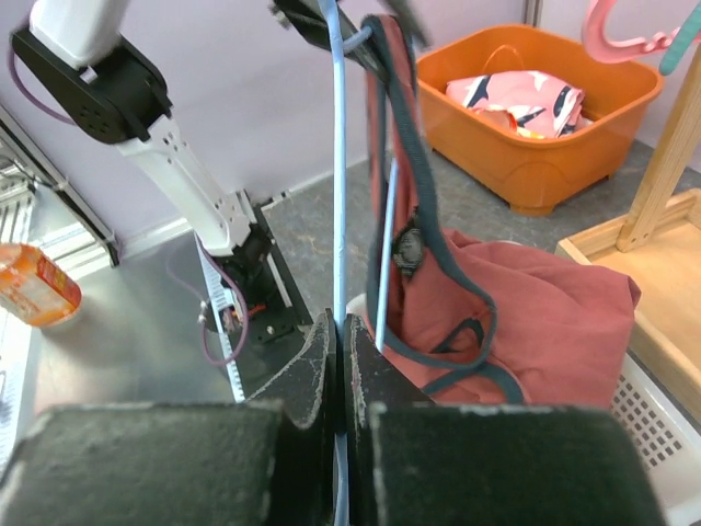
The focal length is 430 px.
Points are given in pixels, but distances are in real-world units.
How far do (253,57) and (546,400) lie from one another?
2.395ft

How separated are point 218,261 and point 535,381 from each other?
44.4 cm

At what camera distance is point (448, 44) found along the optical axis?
3.001 ft

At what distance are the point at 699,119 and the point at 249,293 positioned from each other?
24.71 inches

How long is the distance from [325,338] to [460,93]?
844 mm

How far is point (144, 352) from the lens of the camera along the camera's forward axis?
28.08 inches

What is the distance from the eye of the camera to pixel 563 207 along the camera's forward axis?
736mm

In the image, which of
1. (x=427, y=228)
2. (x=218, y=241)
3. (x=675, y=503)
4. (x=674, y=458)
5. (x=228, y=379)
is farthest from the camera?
(x=228, y=379)

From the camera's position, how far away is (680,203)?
632 mm

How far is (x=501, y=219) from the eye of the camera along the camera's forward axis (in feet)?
2.447

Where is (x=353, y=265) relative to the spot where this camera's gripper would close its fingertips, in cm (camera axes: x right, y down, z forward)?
(1.0, -1.8, 59.6)

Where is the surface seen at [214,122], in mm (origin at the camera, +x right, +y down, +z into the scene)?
(-261, -275, 828)

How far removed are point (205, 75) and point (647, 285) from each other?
0.795 meters

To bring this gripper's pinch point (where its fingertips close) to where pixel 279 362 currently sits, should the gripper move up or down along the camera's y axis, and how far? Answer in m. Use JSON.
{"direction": "down", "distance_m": 0.127}

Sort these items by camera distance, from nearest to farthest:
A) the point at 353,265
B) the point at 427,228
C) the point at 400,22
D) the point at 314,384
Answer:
the point at 314,384 < the point at 400,22 < the point at 427,228 < the point at 353,265

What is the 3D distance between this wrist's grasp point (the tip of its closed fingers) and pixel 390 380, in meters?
0.062

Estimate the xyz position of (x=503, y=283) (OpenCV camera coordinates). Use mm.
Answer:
(175, 22, 483)

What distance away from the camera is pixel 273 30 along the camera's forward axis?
76.4cm

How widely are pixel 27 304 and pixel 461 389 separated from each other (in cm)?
74.2

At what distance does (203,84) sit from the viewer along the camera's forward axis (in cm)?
77.5

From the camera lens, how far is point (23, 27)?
0.396 metres

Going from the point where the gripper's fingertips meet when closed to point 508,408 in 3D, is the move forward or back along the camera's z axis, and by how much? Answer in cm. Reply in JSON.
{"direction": "back", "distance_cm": 11.4}

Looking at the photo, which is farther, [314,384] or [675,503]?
[675,503]

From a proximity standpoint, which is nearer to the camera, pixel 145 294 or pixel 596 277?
pixel 596 277

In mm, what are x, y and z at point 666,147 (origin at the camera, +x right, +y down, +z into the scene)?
(379, -139, 504)

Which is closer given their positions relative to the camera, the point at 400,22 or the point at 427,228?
the point at 400,22

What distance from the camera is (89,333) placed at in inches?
30.19
